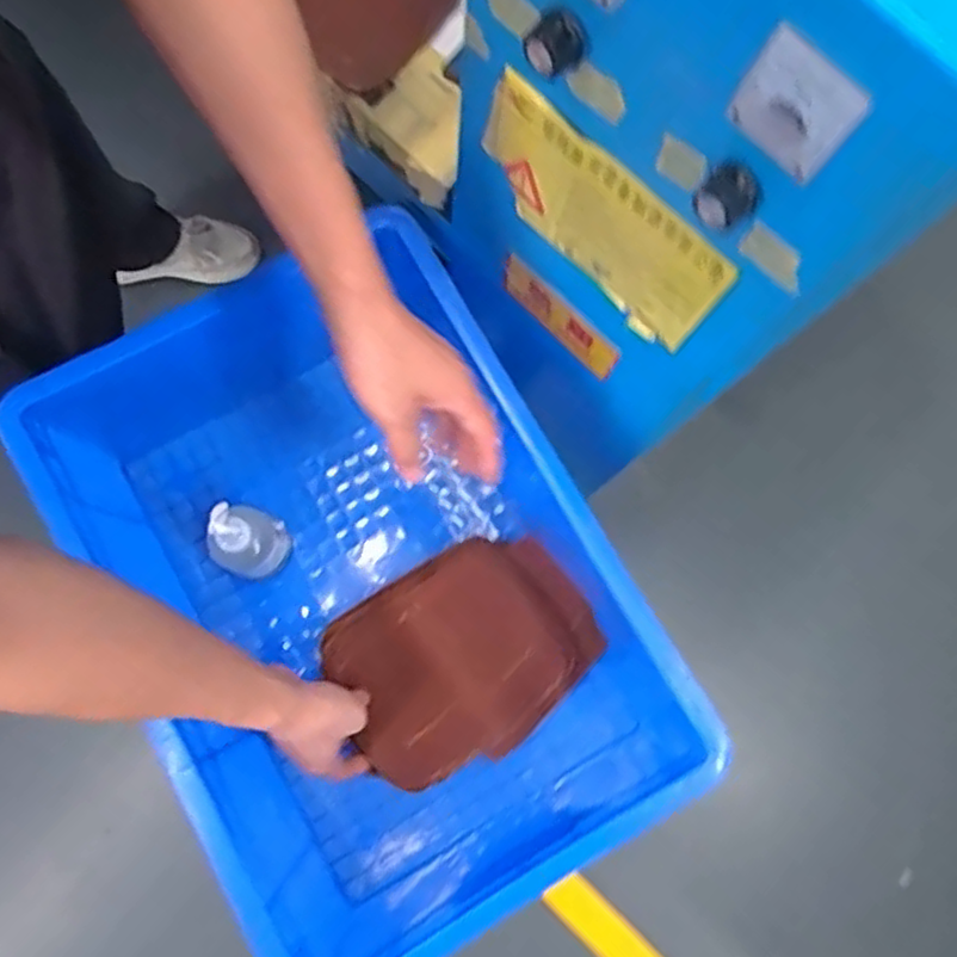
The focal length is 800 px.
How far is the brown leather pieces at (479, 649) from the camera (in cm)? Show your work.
Endpoints: (353, 741), (586, 601)
Physical span ≈ 24.1 cm
Apparent span = √((586 - 353)² + (741 - 601)²) = 272 px
Depth = focal length · physical span / apparent span = 800 · 24.1 / 272 = 70.9 cm
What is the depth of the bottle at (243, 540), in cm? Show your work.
Endpoints: (205, 540), (291, 540)
Physical span ≈ 8.0 cm
Apparent span = 291 - 205 = 86 px
Depth = focal length · physical span / apparent span = 800 · 8.0 / 86 = 74.4 cm
